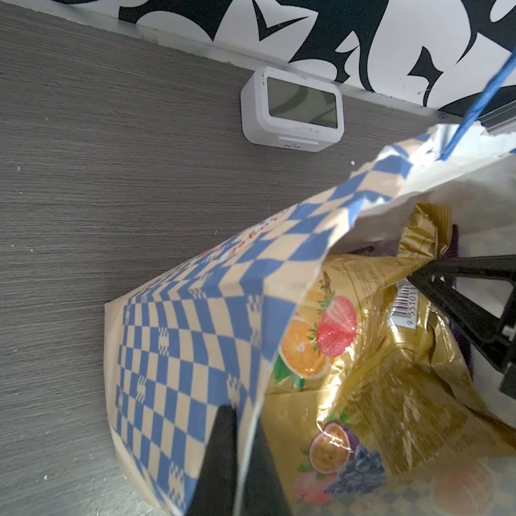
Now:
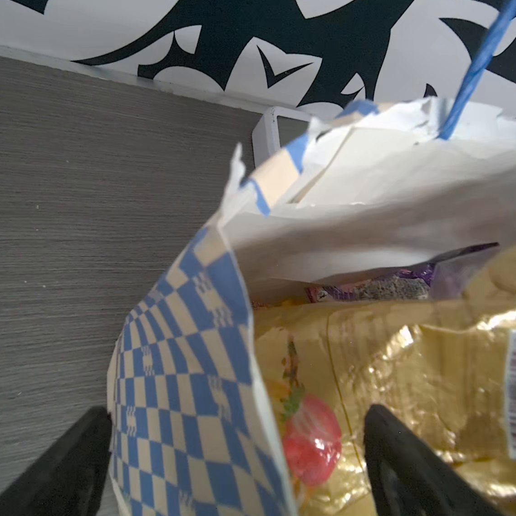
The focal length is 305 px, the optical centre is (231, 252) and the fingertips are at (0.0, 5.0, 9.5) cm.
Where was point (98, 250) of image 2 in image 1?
[84, 215]
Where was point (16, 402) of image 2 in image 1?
[13, 357]
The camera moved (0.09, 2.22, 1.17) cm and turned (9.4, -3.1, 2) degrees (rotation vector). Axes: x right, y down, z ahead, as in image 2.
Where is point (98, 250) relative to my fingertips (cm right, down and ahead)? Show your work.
Match in image 1: (84, 215)
Lens distortion: small, but non-square pixels can throw off triangulation
Depth ~ 30.1 cm
Right of the camera = (x - centre x) * depth / focal length = (98 - 231) * 30.1 / 305 = -13.1 cm
Down from the camera = (y - centre y) * depth / focal length = (250 - 252) * 30.1 / 305 = -0.2 cm
Offset = (right, down, depth) - fingertips = (-13.1, -0.2, 30.1) - (0.0, 5.0, 9.5) = (-13.1, -5.2, 20.6) cm
Is that point where the fingertips would close? no
